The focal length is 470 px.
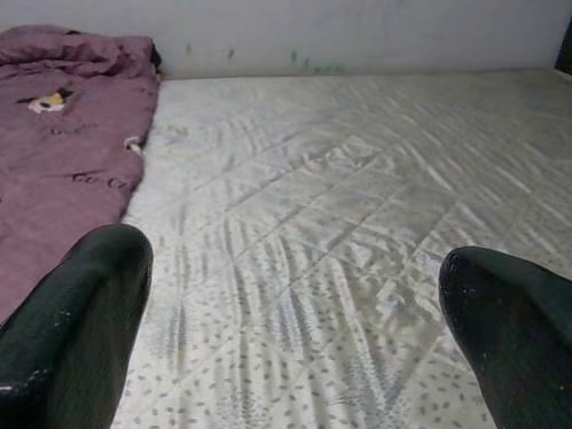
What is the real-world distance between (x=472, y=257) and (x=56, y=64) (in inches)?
53.20

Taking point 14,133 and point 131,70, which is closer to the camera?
point 14,133

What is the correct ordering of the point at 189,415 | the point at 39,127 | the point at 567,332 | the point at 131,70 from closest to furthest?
the point at 567,332, the point at 189,415, the point at 39,127, the point at 131,70

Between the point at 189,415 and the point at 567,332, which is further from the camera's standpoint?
the point at 189,415

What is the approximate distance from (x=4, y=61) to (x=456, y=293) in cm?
140.0

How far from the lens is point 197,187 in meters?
0.835

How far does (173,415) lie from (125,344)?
417 millimetres

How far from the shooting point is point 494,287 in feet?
0.274

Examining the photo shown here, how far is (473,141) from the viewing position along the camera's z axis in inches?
41.29

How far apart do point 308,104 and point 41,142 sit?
2.086ft

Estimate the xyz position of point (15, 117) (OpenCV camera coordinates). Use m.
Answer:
(-0.598, -0.214, 1.004)

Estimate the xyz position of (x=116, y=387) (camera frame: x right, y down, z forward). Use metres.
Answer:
(-0.032, 0.032, 0.084)

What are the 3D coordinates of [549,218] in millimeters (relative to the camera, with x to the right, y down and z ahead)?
(439, 7, 788)

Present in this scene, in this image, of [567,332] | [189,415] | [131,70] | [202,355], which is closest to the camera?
[567,332]

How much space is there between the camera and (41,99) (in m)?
1.091

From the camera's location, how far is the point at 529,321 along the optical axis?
7.4cm

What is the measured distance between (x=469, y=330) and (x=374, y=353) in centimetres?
46.4

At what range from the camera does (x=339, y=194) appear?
832 mm

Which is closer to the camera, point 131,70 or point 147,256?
point 147,256

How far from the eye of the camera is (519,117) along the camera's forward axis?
1.183 m

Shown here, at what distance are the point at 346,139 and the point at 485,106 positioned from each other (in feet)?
1.518

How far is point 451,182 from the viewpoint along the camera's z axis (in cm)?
87.9

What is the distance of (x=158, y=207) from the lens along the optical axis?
0.776 meters
